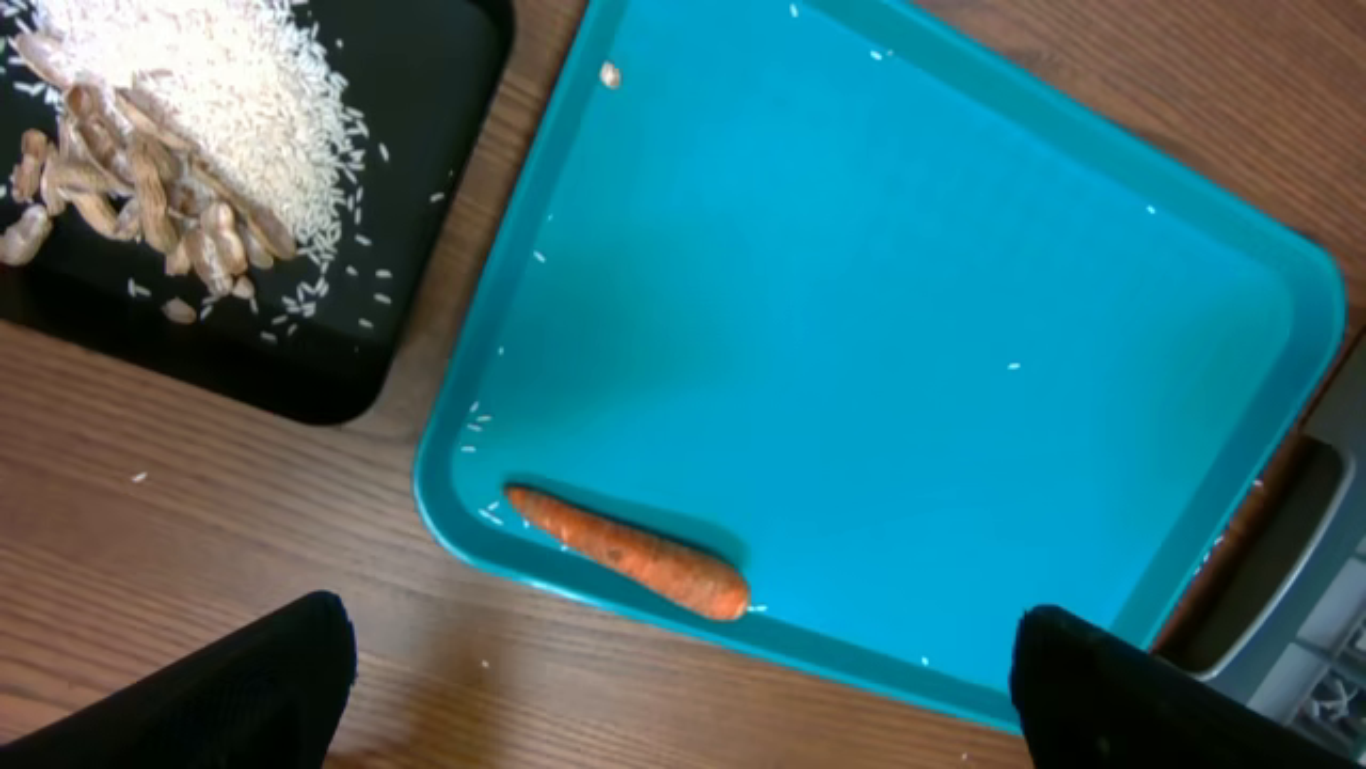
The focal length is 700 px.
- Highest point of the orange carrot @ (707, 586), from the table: 0.03 m
